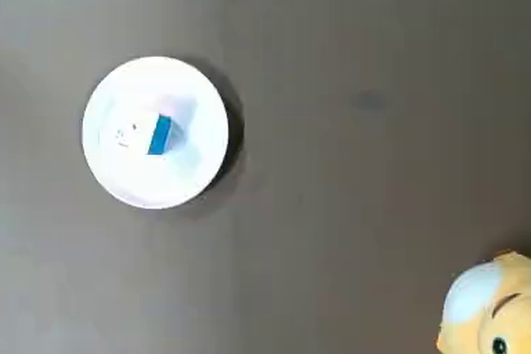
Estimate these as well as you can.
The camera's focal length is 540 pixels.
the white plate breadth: 18 centimeters
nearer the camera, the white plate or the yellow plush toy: the yellow plush toy
